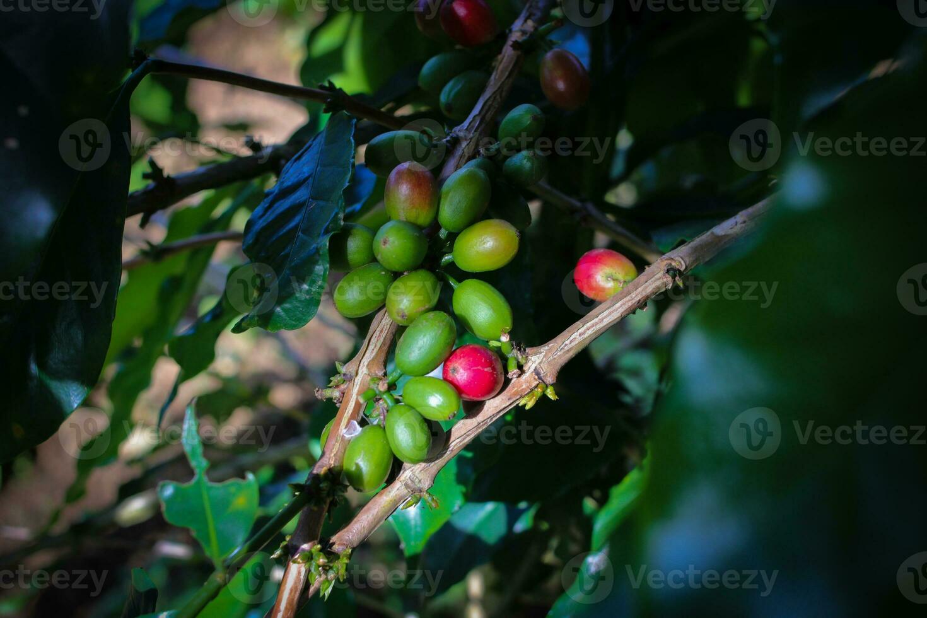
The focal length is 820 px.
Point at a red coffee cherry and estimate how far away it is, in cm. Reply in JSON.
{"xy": [603, 274], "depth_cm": 17.9}
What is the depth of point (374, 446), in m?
0.154
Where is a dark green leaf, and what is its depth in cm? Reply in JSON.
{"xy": [299, 231], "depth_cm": 17.4}
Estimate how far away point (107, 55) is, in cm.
18.6
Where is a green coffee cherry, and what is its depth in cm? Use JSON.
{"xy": [396, 150], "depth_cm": 18.2}
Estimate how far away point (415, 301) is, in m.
0.161
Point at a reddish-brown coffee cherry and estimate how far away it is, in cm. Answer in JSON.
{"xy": [564, 80], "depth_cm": 20.7}
